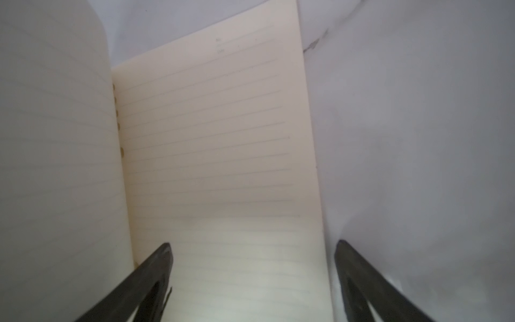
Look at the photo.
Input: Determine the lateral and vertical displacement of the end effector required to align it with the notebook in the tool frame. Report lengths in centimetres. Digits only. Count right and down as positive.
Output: -7.0, -3.5
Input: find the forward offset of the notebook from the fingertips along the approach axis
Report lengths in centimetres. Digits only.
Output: 4.9
